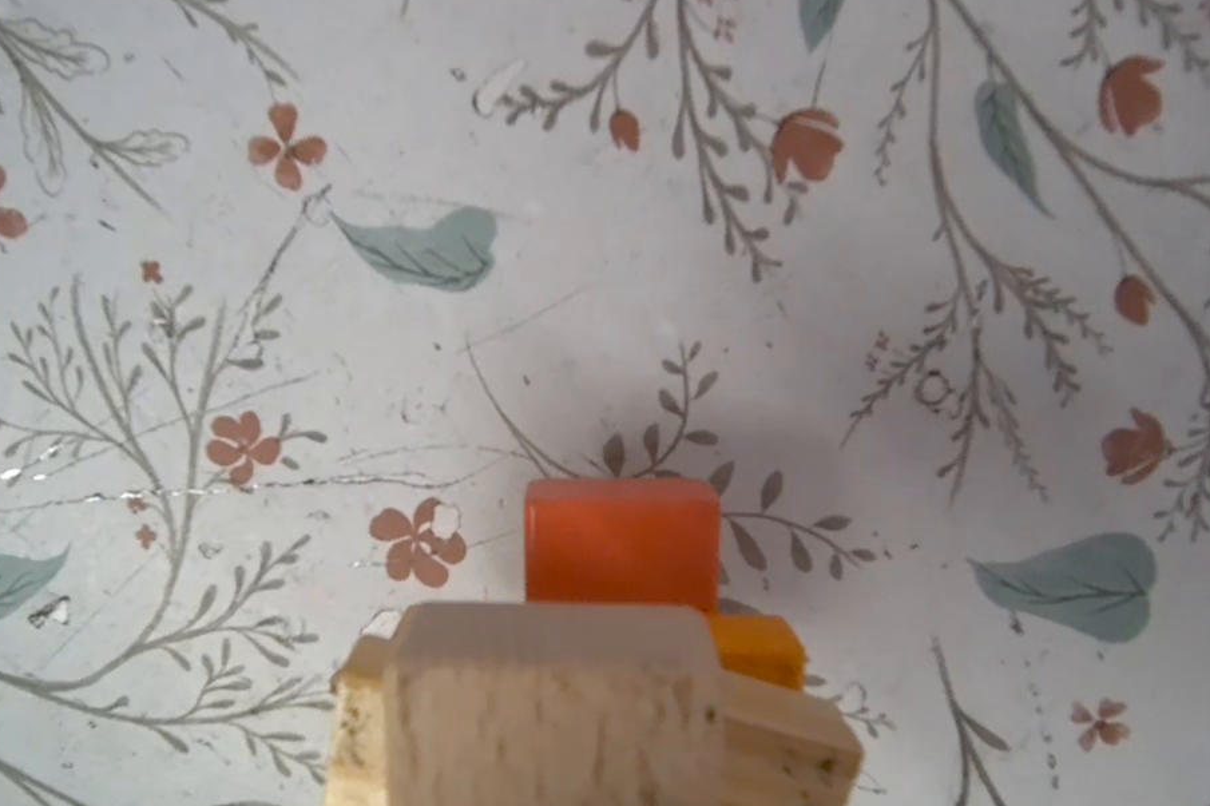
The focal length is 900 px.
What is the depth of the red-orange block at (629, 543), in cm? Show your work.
Real span ≈ 2.9 cm
Edge pixels: (525, 541), (720, 546)
Span in pixels = √((720 - 525)² + (546 - 541)²) = 195 px
Distance from the camera = focal length × real span / span in pixels = 900 × 2.9 / 195 = 13.4 cm
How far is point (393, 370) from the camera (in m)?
0.161
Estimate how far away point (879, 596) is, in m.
0.167
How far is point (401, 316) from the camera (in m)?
0.159
